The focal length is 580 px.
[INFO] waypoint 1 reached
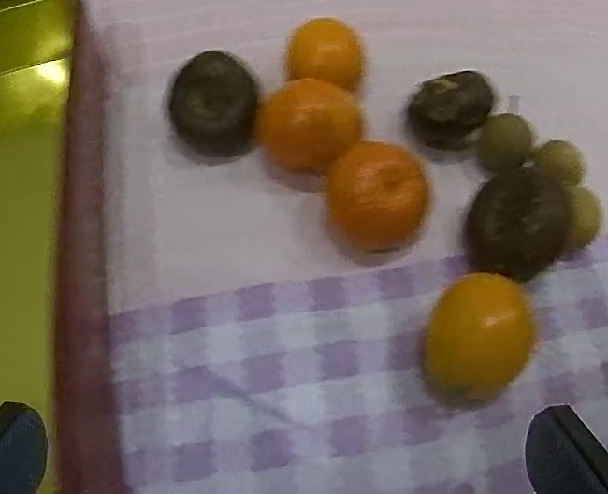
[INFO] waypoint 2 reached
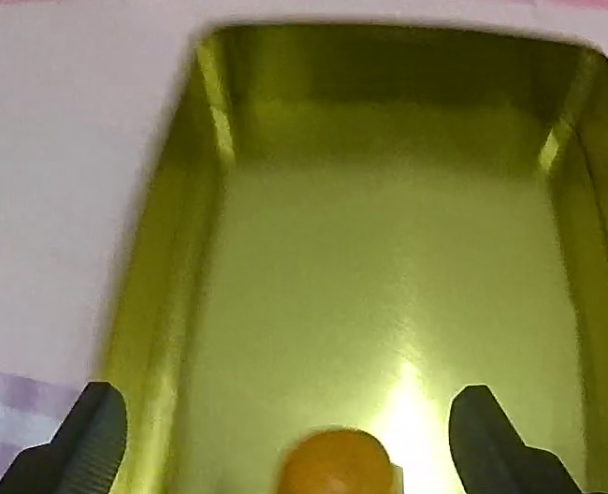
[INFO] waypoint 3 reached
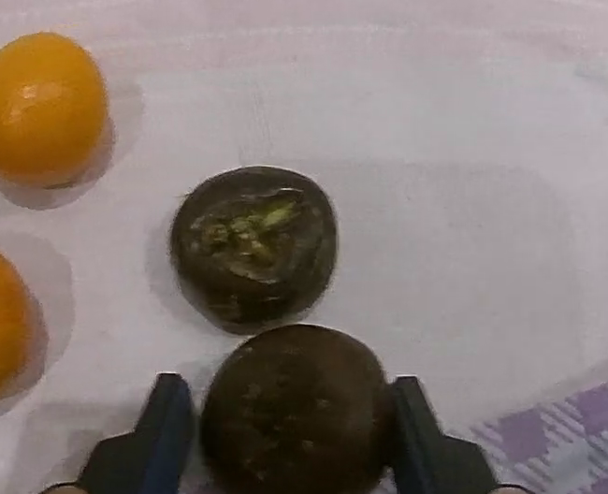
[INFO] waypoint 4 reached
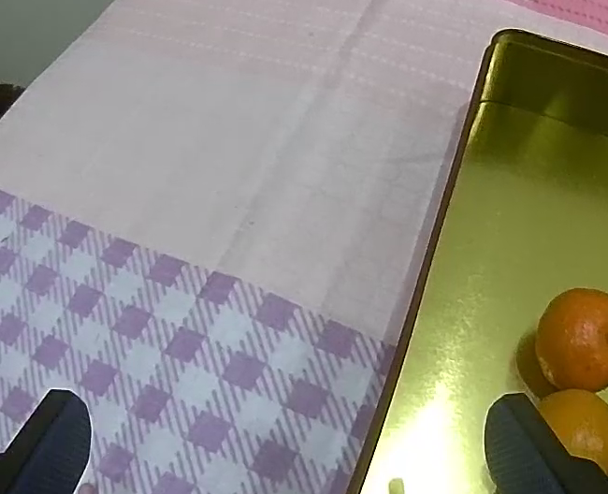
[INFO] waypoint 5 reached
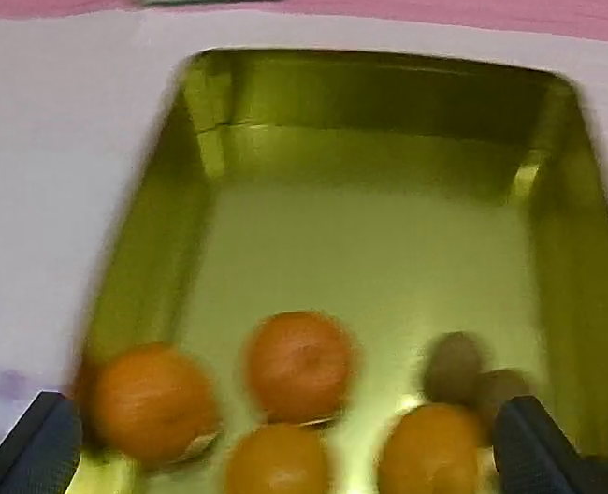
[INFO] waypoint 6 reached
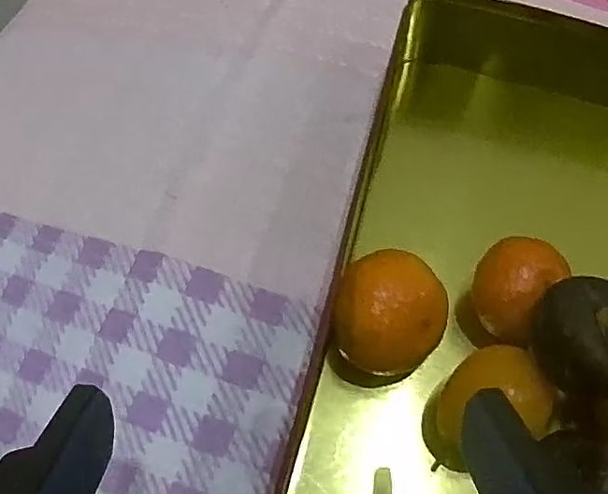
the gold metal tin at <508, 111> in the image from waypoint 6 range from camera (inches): 10.3
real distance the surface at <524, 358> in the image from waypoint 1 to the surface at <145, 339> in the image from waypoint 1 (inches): 5.1
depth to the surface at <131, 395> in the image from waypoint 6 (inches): 7.6
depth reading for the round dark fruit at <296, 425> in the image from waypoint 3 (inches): 4.0
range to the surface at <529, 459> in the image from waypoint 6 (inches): 3.4
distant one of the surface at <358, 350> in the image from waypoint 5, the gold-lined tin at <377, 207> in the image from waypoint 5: gold-lined tin at <377, 207> in the image from waypoint 5
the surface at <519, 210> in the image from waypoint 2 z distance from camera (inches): 8.8
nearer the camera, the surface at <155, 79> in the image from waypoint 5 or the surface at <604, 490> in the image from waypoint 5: surface at <604, 490> in the image from waypoint 5
